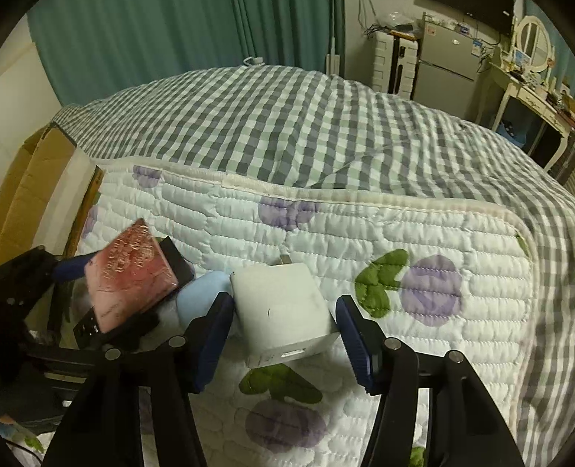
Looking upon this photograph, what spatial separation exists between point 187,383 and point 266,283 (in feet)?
0.231

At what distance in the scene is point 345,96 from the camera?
0.760 ft

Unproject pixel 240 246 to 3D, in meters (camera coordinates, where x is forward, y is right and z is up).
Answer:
(0.165, -0.034, -0.010)

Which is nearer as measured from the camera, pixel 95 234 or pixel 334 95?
pixel 95 234

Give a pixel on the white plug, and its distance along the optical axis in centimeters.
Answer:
(282,312), 11.0 centimeters

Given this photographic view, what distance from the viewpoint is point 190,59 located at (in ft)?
3.666

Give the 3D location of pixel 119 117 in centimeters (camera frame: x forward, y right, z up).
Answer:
(27.4, -28.5, 20.1)

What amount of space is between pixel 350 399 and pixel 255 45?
7.527 ft

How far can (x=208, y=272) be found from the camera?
6.32 inches

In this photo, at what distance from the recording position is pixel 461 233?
11.9 centimetres

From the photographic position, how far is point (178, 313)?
0.476ft

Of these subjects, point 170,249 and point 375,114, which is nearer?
point 170,249

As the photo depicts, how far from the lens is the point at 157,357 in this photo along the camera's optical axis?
61 millimetres

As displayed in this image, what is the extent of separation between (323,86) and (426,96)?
1416 mm

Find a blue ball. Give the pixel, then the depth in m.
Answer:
[202,295], 0.146 m

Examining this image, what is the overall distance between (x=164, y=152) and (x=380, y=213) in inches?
7.81

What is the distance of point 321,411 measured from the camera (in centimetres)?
10.8

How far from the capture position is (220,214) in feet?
0.550

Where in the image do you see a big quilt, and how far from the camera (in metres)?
(360, 227), 0.145 metres

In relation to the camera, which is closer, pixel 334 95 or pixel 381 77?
pixel 334 95
